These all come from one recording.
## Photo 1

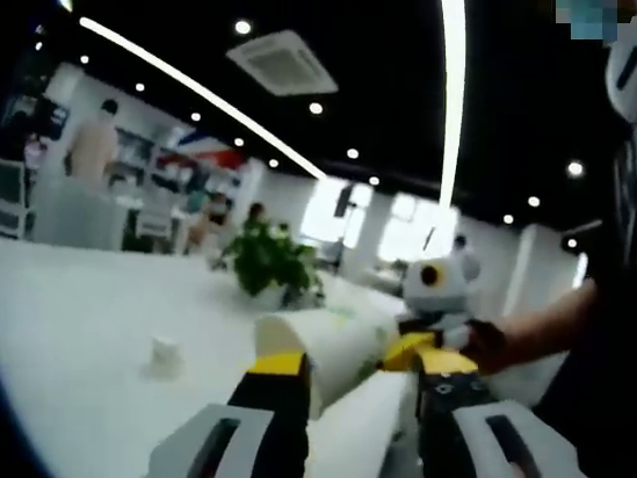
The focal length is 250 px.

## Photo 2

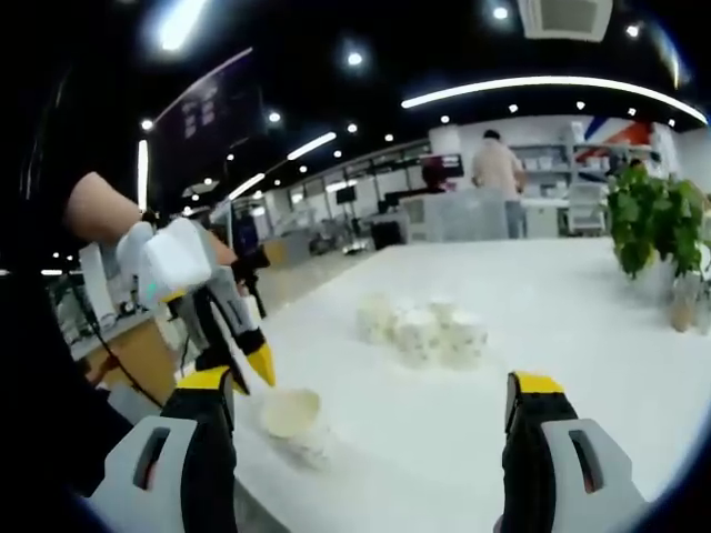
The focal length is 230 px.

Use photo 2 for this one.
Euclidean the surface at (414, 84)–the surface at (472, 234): 337 cm.
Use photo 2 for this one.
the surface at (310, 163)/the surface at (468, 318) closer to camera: The surface at (468, 318).
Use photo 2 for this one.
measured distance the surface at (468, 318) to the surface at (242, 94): 76 cm.
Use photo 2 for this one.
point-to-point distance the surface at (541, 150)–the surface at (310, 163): 520 cm.
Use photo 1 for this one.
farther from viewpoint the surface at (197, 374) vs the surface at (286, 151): The surface at (286, 151).
